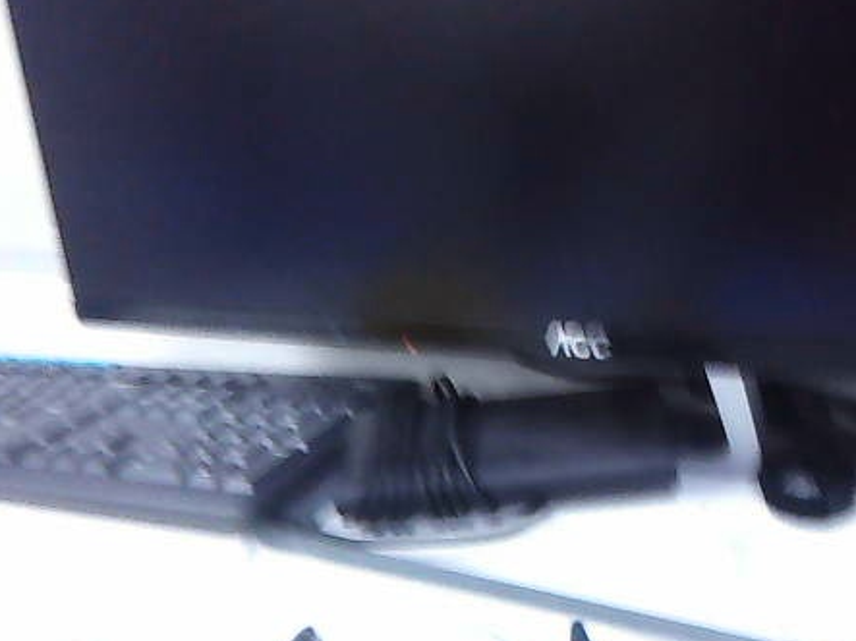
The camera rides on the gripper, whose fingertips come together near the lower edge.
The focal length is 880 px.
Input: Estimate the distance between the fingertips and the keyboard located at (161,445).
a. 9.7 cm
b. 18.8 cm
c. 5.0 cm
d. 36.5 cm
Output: d
